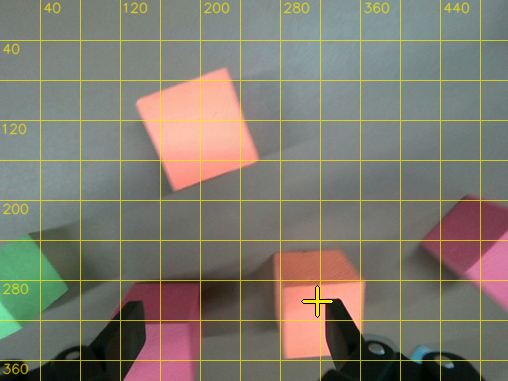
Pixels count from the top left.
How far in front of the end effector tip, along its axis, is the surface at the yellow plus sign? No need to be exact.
0.06 metres
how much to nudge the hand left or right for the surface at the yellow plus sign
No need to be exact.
right by 0.06 metres
